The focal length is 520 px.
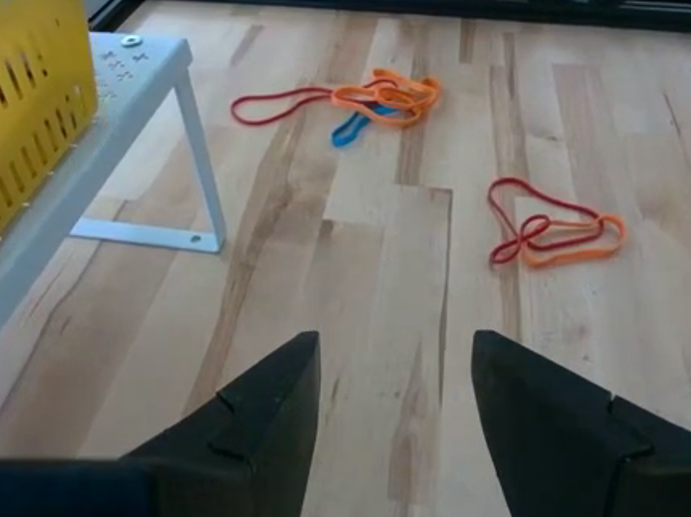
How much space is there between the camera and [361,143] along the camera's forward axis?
1.358 ft

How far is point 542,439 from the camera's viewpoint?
7.6 centimetres

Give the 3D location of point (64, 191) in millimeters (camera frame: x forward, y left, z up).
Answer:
(177, 96, 23)

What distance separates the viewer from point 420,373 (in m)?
0.281

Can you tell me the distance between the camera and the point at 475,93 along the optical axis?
45.8 centimetres

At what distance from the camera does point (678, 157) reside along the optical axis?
0.396 m

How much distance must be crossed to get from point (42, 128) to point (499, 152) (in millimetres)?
323

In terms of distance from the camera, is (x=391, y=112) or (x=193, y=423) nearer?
(x=193, y=423)

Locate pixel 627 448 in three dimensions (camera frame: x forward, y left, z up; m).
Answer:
(0.060, -0.033, -0.022)

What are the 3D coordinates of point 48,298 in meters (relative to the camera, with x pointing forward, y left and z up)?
(0.319, 0.182, -0.025)

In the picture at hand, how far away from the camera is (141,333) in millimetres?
301

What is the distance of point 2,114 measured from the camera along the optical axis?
0.149m

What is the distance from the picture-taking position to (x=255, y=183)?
38.5 cm

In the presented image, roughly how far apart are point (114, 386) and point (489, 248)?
23.9 centimetres

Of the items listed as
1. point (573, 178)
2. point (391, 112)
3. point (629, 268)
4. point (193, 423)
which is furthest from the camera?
point (391, 112)

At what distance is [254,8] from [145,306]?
40.5 centimetres

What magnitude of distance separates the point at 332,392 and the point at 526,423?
203 mm

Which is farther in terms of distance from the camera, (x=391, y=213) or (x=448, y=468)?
(x=391, y=213)

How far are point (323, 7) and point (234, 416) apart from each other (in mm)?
587

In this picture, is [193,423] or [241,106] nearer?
[193,423]

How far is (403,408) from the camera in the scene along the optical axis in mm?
268

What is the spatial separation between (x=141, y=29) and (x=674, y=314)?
21.83 inches

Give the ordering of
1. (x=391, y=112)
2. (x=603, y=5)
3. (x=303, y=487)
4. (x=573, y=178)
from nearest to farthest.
(x=303, y=487), (x=573, y=178), (x=391, y=112), (x=603, y=5)
